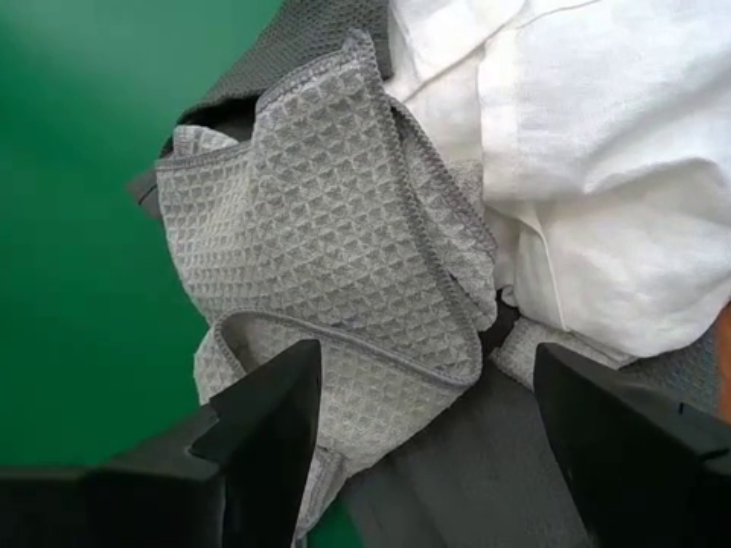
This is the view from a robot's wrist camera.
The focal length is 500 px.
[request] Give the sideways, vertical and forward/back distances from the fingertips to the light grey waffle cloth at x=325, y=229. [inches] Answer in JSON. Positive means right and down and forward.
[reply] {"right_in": -1.3, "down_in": -0.4, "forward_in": 3.1}
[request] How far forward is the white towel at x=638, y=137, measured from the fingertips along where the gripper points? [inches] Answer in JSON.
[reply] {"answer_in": 2.7}
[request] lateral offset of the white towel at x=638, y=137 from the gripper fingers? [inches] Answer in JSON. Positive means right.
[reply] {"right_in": 2.8}
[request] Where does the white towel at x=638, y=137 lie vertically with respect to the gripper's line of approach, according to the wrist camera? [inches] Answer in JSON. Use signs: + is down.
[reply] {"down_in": -1.7}
